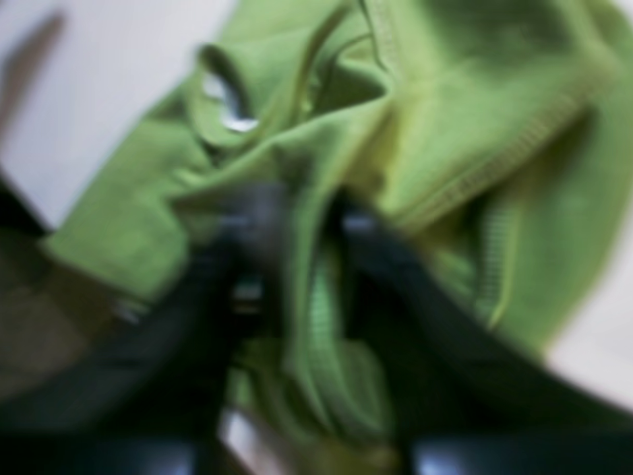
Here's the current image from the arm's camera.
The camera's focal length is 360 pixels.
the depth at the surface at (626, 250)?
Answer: Looks like 16.1 cm.
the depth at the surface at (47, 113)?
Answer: Looks like 18.0 cm.
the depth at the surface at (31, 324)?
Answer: Looks like 88.9 cm.
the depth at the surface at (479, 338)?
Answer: Looks like 6.4 cm.
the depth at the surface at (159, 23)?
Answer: Looks like 18.1 cm.
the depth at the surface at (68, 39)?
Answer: Looks like 18.2 cm.
